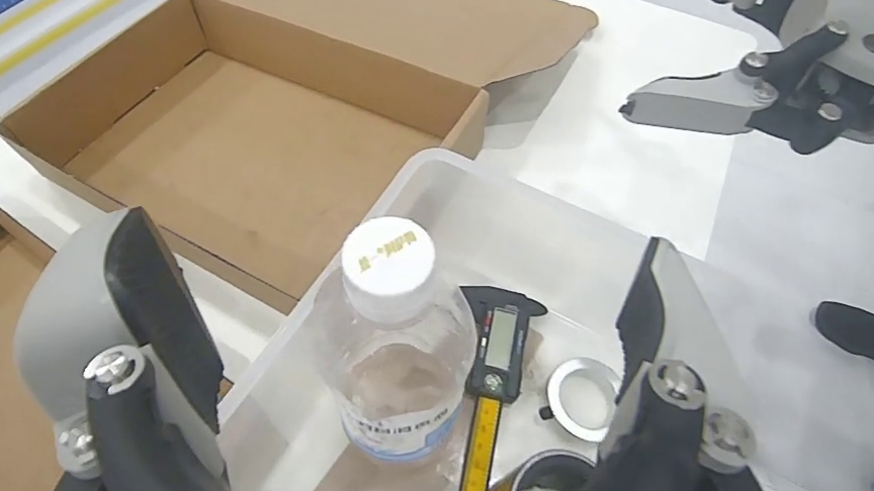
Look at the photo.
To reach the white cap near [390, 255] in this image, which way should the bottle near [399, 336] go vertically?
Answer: up
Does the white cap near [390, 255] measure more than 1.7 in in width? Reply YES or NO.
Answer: NO
